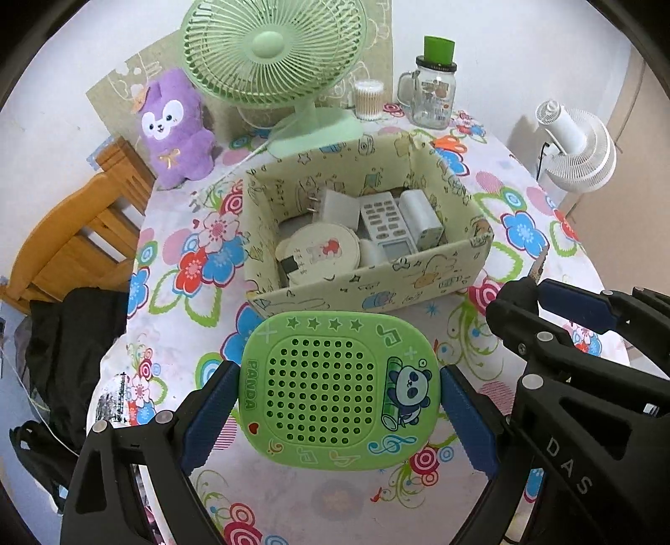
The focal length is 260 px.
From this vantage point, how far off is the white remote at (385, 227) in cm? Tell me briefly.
The depth is 26.8 cm.

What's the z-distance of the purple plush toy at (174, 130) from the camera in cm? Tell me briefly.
Looks like 30.1 cm.

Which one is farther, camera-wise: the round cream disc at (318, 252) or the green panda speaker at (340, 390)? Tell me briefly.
The round cream disc is deeper.

